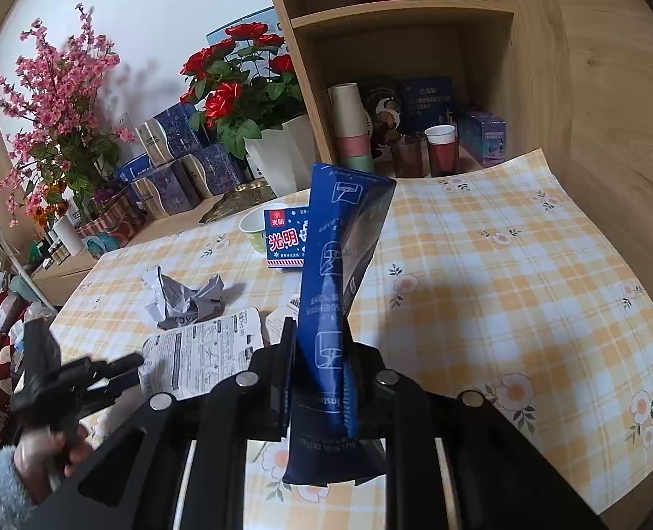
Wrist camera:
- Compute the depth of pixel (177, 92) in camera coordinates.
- 28.7 inches
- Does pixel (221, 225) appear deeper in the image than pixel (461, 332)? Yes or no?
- Yes
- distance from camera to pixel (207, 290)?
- 13.7 inches
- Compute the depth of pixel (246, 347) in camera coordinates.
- 11.1 inches
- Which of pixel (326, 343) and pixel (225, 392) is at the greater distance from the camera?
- Pixel (326, 343)
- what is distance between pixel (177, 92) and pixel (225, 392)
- 40.7 inches
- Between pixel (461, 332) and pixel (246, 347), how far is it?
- 8.8 inches
